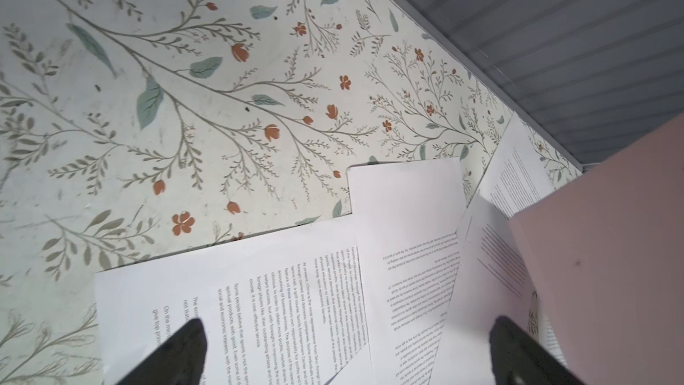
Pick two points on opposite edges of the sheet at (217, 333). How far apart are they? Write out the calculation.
Real span ≈ 21.9 cm
Edge pixels: (101, 347), (364, 316)
Span in pixels = √((364 − 101)² + (347 − 316)²) = 265 px
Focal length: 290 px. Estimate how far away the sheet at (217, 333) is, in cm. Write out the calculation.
Depth = focal length × real span / span in pixels = 290 × 21.9 / 265 = 24.0 cm
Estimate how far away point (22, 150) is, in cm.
18.2
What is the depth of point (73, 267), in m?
0.189
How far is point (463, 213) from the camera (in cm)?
42.9
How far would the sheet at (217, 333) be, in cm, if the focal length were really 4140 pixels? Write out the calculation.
Depth = focal length × real span / span in pixels = 4140 × 21.9 / 265 = 342.1 cm
